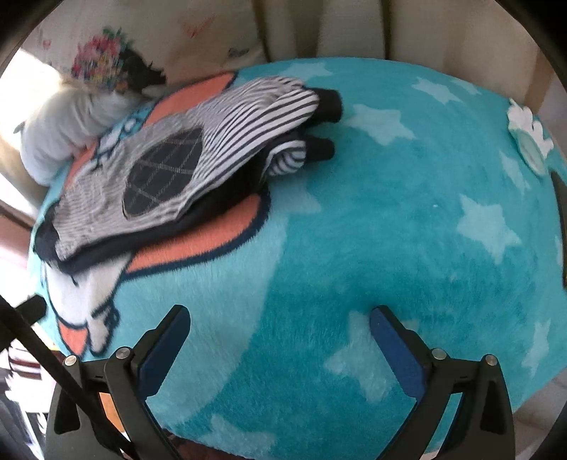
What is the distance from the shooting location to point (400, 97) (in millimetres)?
141

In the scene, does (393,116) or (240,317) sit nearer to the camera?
(240,317)

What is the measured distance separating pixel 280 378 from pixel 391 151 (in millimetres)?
145

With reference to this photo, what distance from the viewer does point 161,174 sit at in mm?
147

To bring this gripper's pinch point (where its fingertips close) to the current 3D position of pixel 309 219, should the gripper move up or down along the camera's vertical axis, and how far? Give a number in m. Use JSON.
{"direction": "up", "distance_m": 0.048}

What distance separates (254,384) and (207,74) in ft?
1.138

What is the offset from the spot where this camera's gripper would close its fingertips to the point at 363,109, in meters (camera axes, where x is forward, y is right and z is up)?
(0.012, 0.066, 0.143)

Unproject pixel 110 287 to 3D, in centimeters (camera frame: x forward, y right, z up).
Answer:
(13.0, -13.2, -3.5)

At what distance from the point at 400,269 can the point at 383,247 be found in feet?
0.045

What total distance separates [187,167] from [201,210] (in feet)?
0.130

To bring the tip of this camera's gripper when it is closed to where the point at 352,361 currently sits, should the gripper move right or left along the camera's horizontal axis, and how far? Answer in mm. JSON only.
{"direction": "right", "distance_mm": 31}

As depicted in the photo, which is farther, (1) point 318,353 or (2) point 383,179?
(2) point 383,179

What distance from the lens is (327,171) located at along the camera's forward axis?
0.124 m

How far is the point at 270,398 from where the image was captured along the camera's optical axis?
0.082 m

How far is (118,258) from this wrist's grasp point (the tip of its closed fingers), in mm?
131

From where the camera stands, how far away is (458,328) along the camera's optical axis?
0.073 metres

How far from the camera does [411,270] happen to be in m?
0.090

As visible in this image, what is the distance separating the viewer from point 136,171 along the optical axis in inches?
6.50

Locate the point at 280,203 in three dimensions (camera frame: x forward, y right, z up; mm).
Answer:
(122, 0, 22)

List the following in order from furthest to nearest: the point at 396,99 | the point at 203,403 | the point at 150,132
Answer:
the point at 150,132
the point at 396,99
the point at 203,403

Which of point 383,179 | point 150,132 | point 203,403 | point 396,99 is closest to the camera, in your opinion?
point 203,403

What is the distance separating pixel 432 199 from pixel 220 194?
126 millimetres

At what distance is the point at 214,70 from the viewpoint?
8.79 inches

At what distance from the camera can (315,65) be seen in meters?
0.186

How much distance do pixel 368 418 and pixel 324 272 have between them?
0.075m

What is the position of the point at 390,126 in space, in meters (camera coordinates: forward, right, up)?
(0.129, 0.081, 0.086)

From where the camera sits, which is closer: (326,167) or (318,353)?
(318,353)
